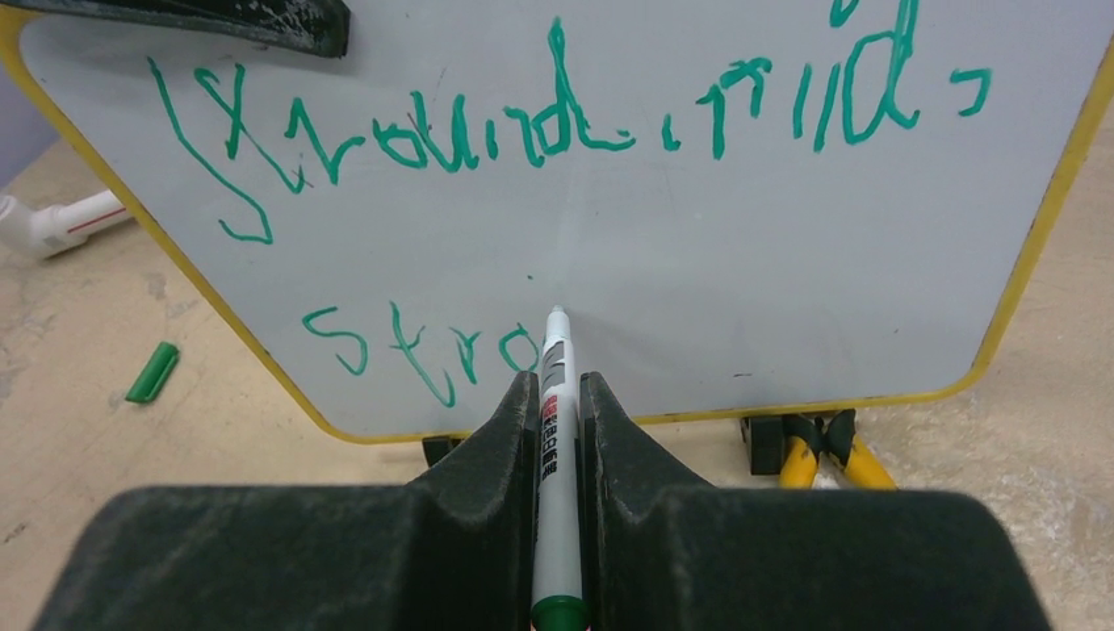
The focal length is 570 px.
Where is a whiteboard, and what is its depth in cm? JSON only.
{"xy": [744, 176], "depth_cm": 16.1}
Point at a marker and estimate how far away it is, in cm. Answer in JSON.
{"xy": [555, 559], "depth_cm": 9.1}
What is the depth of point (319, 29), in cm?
14.3
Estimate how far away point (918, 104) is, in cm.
14.3
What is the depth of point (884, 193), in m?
0.16
